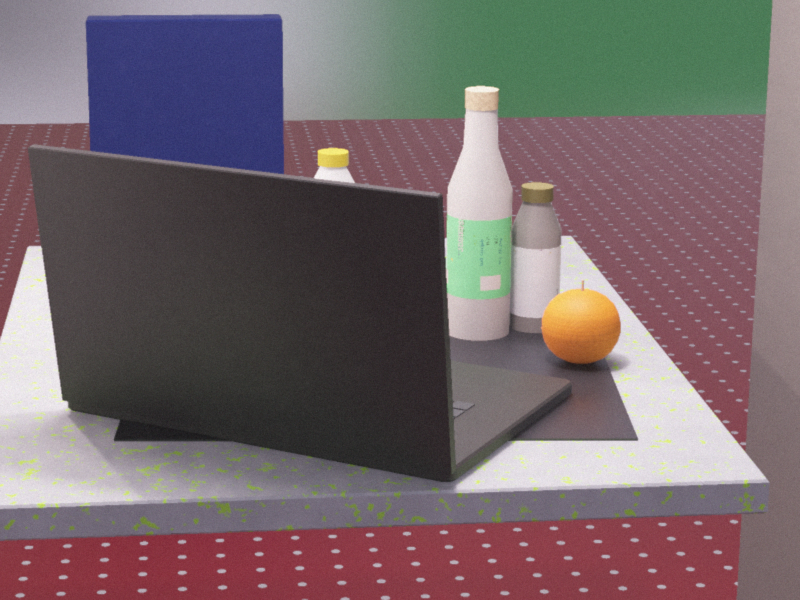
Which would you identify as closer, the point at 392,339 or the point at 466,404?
the point at 392,339

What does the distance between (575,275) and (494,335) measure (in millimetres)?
256

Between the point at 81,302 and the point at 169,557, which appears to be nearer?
the point at 81,302

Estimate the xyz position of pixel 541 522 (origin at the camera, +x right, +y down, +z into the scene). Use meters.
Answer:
(0.223, 0.351, 3.061)

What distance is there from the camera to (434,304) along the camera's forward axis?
4.592ft

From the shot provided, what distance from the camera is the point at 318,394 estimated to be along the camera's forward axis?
1480 mm

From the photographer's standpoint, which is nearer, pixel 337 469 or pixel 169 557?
pixel 337 469

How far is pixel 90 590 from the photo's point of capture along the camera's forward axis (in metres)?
2.802

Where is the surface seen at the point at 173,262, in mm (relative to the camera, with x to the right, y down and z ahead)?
(-175, -29, 1497)

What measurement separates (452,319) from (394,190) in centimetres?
44.7

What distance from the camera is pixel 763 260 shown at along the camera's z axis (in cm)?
222.6

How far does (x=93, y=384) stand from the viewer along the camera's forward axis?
5.197 ft

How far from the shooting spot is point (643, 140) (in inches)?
237.92

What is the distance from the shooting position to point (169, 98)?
3.935m

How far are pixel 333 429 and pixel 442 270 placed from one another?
176mm

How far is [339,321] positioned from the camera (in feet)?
4.740

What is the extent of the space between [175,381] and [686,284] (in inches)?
118.22
